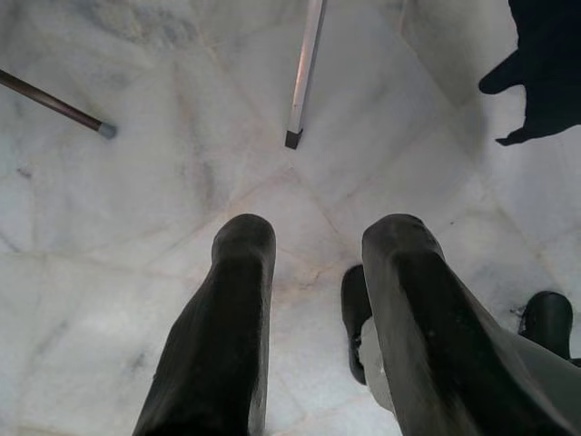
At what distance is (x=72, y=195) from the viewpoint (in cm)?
66.3

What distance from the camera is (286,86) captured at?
638 millimetres

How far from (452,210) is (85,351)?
0.681 metres

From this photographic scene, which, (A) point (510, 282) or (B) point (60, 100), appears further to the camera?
(B) point (60, 100)

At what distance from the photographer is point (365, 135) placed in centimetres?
62.6

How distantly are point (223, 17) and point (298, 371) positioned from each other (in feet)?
2.064

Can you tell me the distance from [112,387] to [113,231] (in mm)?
274

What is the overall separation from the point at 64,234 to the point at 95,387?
0.277 m

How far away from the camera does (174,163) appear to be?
64.9 cm

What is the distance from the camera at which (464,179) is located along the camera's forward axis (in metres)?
0.613

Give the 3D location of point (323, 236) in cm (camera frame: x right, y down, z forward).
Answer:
(5.1, 2.9, 62.2)

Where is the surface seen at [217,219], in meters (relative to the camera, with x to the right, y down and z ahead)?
(-0.131, 0.000, 0.638)

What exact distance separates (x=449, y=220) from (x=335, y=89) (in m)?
0.294

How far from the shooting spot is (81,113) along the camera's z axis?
63.5 centimetres

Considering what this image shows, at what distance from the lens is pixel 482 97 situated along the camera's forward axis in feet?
2.021

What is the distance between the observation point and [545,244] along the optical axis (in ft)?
1.967

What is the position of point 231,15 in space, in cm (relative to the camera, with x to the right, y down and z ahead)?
(-11.2, -36.3, 65.3)

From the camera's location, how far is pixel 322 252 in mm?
621

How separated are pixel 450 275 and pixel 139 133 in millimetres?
669
